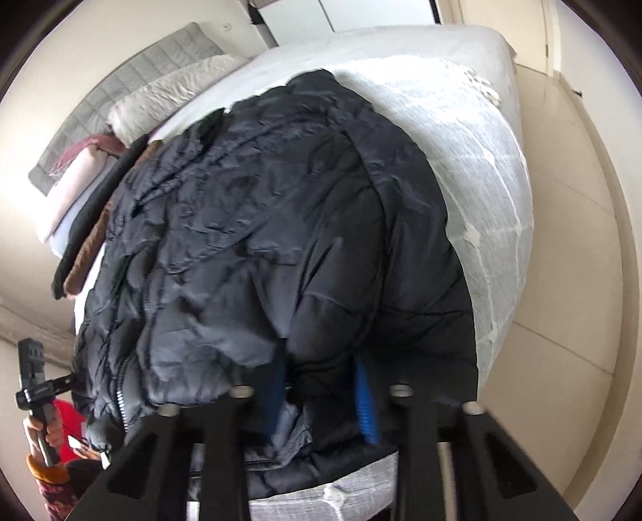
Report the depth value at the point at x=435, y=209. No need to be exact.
124 millimeters, roughly.
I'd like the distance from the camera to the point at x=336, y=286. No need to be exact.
107 millimeters, roughly.
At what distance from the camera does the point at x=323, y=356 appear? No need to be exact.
103 millimeters.
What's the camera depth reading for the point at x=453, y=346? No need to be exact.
About 111 millimeters.
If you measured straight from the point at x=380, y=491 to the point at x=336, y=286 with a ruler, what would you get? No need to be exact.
It's about 134 millimeters.
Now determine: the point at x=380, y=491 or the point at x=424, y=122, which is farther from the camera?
The point at x=424, y=122 lies farther out.
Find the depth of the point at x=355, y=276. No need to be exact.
I'd estimate 109 millimeters.
